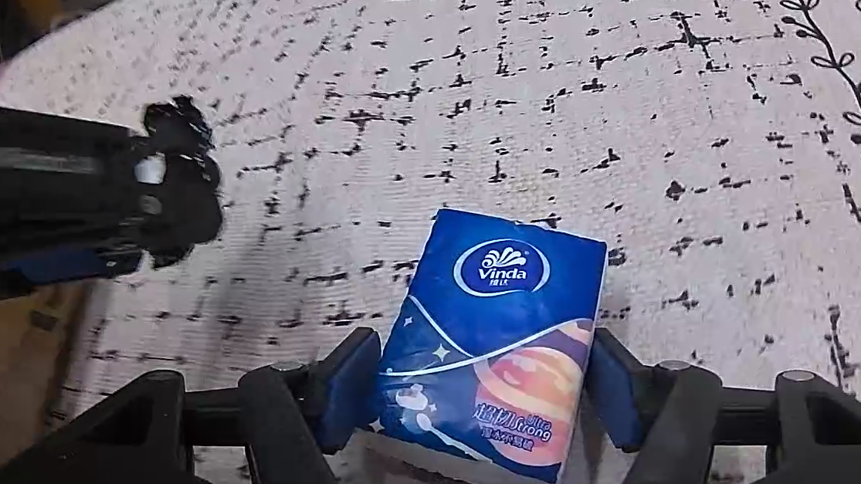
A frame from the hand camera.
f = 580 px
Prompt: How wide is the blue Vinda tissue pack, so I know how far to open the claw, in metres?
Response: About 0.044 m.

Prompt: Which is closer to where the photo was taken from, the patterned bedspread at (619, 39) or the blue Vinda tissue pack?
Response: The blue Vinda tissue pack.

